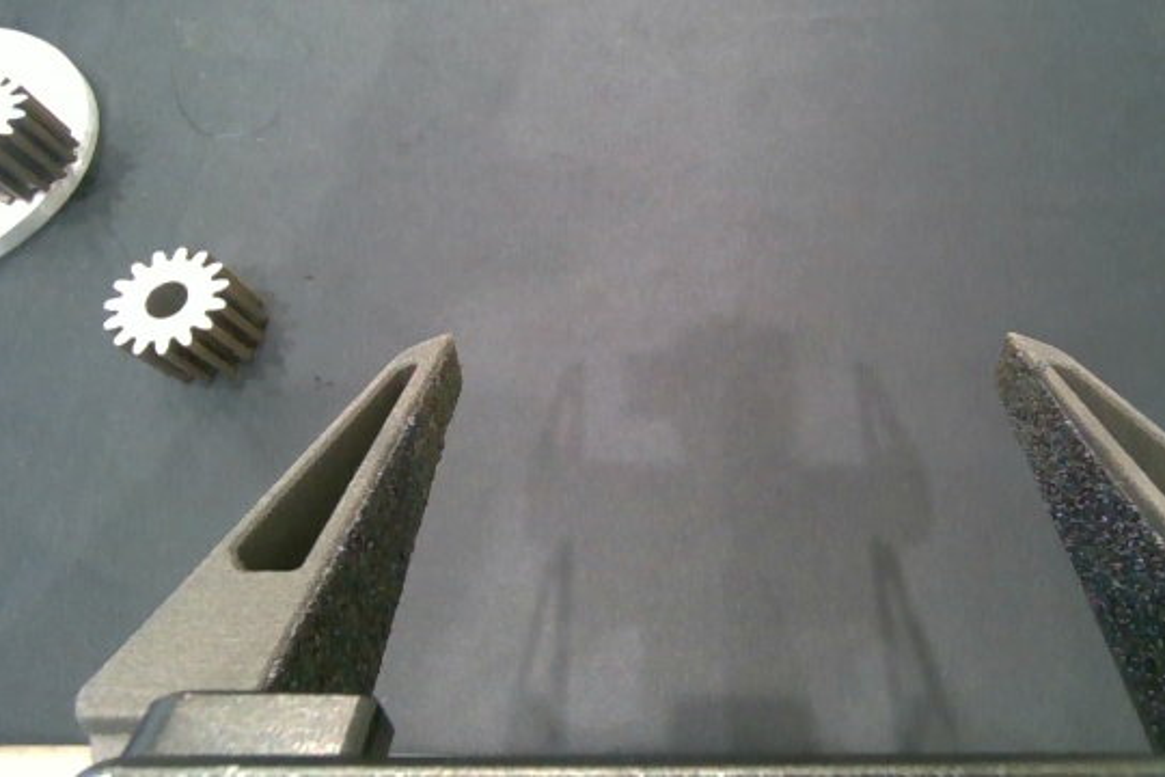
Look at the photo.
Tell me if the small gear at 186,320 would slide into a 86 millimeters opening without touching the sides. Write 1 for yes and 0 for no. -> 1
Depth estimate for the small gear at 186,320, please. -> 9.2 inches or so.
